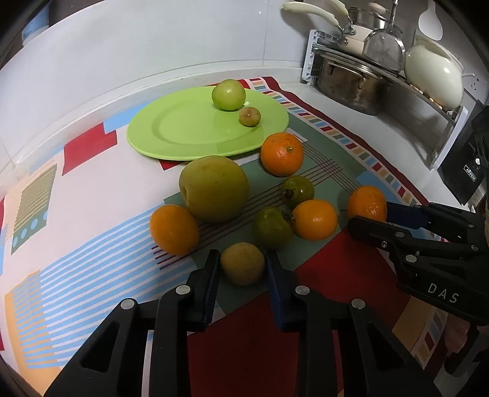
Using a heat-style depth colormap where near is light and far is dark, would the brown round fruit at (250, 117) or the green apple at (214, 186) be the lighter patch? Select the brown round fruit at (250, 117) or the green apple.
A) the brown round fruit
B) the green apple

B)

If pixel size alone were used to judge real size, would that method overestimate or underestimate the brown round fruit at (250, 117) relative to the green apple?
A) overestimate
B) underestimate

B)

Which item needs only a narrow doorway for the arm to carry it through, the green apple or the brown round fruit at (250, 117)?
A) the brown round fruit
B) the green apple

A)

